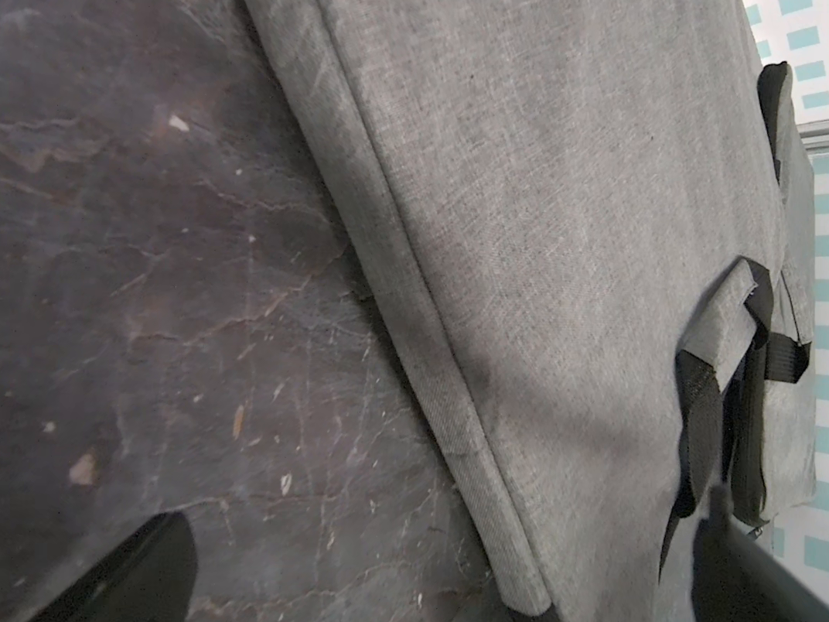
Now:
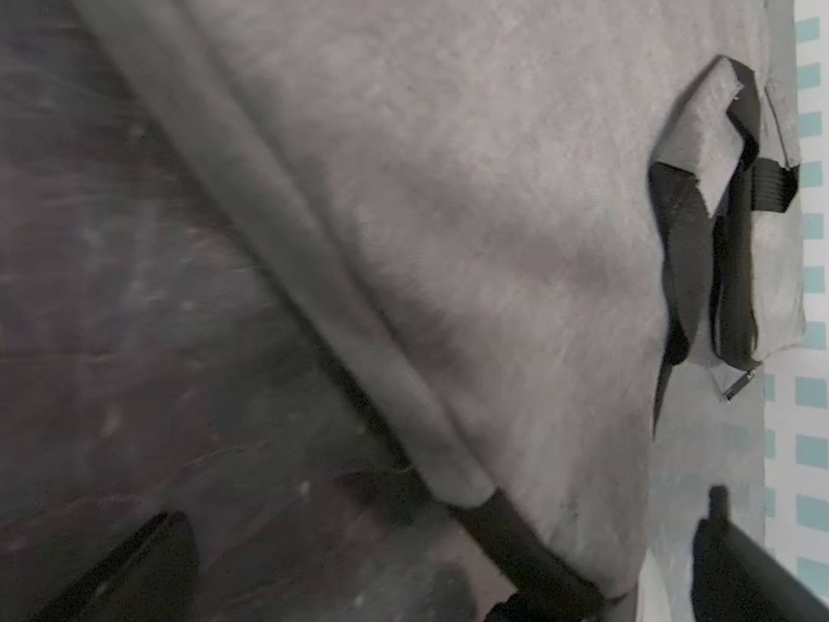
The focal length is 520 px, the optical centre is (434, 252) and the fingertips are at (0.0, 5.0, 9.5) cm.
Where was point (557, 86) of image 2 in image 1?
[618, 305]
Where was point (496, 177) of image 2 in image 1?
[576, 380]
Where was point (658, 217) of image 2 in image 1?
[680, 396]
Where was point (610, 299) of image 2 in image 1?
[638, 462]
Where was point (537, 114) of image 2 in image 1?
[603, 328]
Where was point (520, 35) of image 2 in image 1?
[597, 276]
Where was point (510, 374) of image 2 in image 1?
[568, 518]
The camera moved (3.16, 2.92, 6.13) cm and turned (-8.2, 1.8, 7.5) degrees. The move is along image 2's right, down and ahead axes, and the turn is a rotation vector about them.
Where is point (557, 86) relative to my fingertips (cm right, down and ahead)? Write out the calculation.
In image 1: (618, 305)
Lens distortion: small, but non-square pixels can throw off triangulation
Depth by eye ≈ 13.5 cm
Right of the camera ≈ 3.2 cm
Down from the camera ≈ -4.0 cm
Offset = (right, down, depth) - fingertips = (3.2, -4.0, 13.5) - (0.0, 5.0, 9.5) = (3.2, -9.0, 4.0) cm
Between the fingers? no
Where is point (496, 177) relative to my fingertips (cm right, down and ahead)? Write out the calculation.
In image 1: (576, 380)
Lens distortion: small, but non-square pixels can throw off triangulation
Depth by eye ≈ 11.4 cm
Right of the camera = (x - centre x) · depth / focal length = (496 - 434) · 11.4 / 520 = 1.4 cm
Down from the camera = (y - centre y) · depth / focal length = (177 - 252) · 11.4 / 520 = -1.6 cm
Offset = (right, down, depth) - fingertips = (1.4, -1.6, 11.4) - (0.0, 5.0, 9.5) = (1.4, -6.6, 1.9) cm
Between the fingers? no
